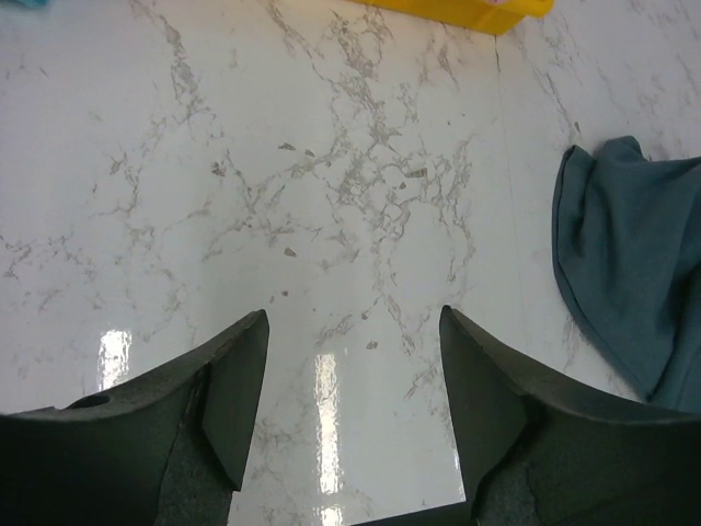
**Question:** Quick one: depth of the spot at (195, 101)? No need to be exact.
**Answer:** ~34 cm

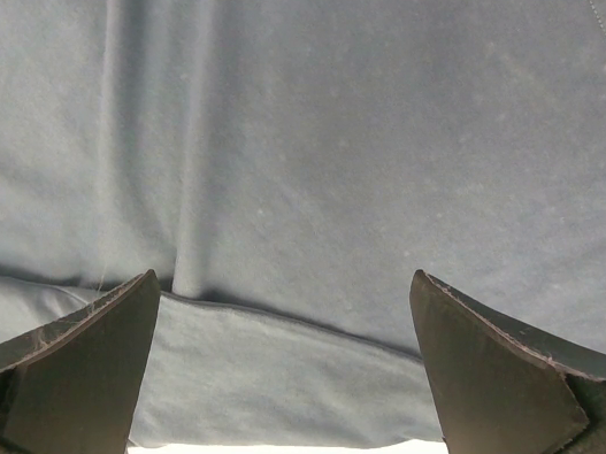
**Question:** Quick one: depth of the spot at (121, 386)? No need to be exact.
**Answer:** ~12 cm

